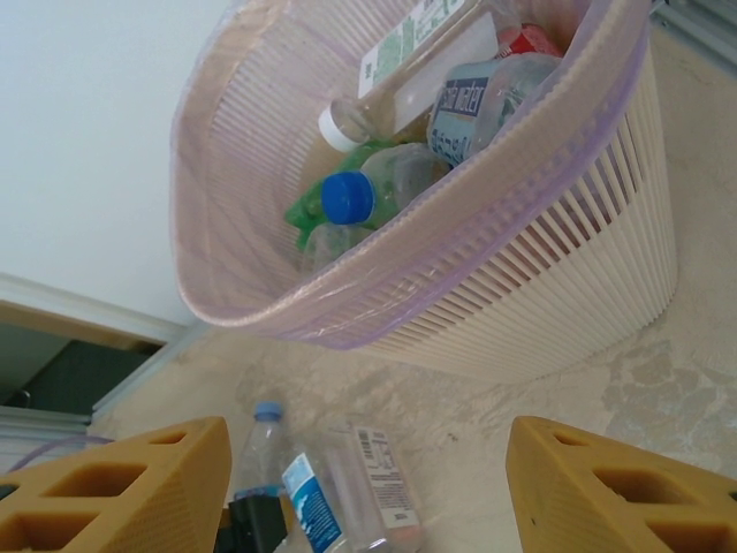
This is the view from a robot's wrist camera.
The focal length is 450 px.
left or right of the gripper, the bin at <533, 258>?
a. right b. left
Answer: a.
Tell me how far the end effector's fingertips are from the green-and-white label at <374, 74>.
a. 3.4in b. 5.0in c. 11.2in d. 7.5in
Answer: c.
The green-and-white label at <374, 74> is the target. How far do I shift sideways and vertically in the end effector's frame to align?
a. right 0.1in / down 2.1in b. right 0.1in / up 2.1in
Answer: b.
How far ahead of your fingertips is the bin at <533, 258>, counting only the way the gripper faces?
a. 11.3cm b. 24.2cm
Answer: a.
